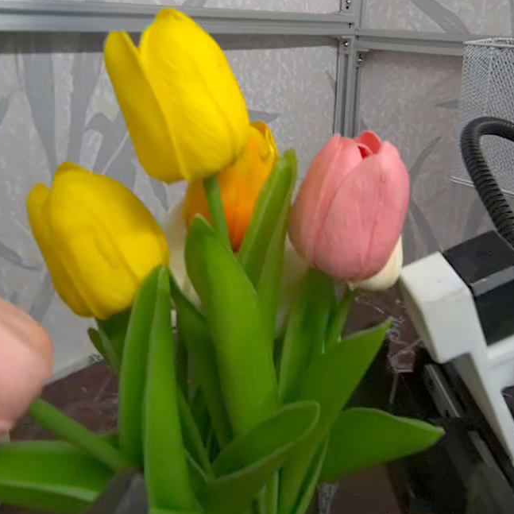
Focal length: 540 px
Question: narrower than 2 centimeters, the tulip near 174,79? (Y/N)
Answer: N

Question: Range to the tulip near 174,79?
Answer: 15.3 centimeters

